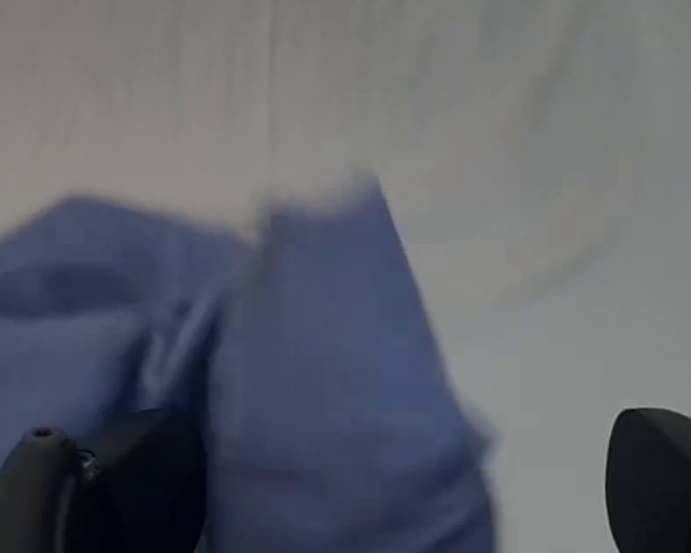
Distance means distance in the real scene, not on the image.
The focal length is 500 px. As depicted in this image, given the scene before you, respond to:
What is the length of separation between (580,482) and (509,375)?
0.234 ft

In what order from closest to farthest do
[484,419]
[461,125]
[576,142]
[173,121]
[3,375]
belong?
[3,375], [173,121], [484,419], [461,125], [576,142]

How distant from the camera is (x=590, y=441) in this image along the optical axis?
0.229 meters

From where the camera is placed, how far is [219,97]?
193mm

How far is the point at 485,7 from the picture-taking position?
295 millimetres

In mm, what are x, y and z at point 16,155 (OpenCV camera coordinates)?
(-118, -37, 151)

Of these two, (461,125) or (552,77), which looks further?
(552,77)

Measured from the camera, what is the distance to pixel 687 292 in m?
0.311

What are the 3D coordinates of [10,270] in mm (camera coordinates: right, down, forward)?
(-109, 3, 140)

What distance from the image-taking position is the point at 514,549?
7.63 inches

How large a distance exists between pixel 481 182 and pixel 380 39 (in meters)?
0.093

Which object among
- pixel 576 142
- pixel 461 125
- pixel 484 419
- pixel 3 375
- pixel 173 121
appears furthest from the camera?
pixel 576 142

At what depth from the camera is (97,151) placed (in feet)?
0.542

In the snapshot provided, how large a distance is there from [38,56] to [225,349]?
0.134 metres

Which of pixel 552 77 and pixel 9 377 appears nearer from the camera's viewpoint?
pixel 9 377

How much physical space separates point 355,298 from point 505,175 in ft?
0.396

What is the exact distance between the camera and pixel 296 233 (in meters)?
0.191

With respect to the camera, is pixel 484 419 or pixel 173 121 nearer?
pixel 173 121

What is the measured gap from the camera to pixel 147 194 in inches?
6.70

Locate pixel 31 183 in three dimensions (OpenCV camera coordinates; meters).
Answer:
(-0.111, -0.028, 0.152)

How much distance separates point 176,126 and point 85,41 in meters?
0.055

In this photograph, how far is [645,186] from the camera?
32.3 cm

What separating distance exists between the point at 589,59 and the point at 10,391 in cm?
42.1
